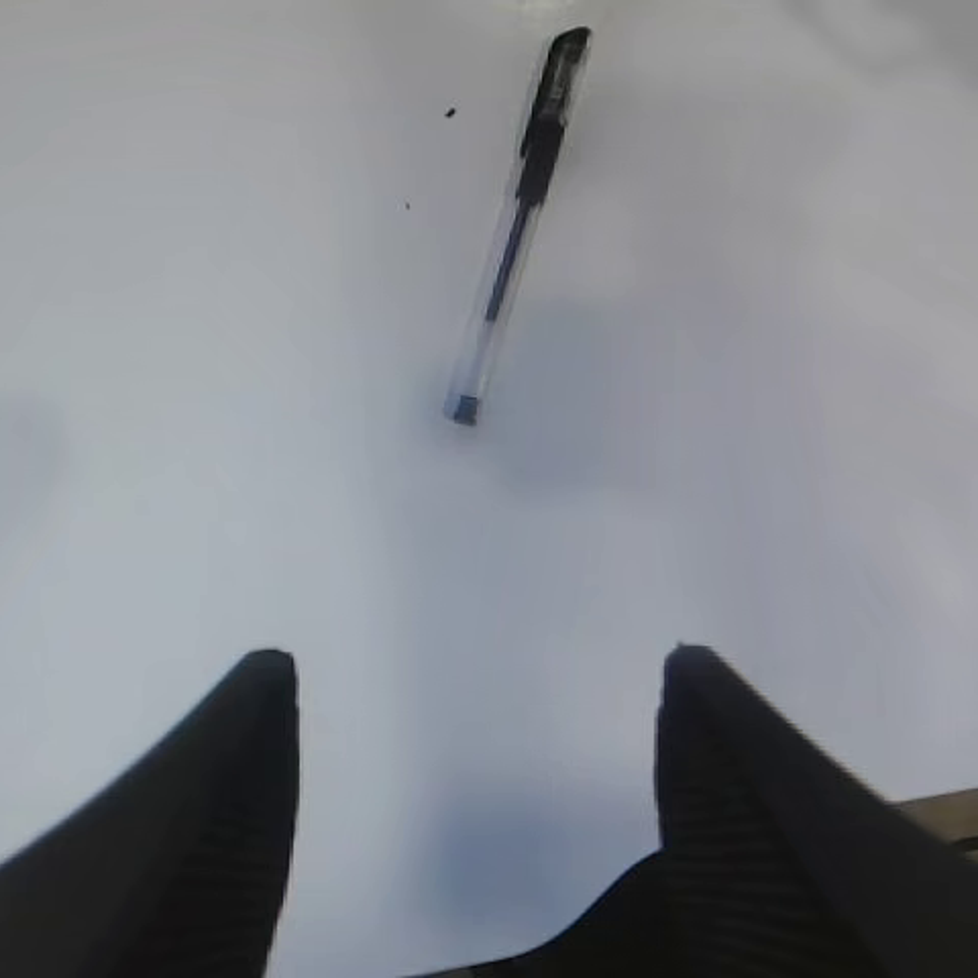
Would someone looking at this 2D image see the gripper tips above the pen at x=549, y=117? no
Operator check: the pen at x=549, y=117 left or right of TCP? right
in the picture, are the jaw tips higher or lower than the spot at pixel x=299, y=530 lower
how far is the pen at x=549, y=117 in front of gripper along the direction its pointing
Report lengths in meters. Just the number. 0.272
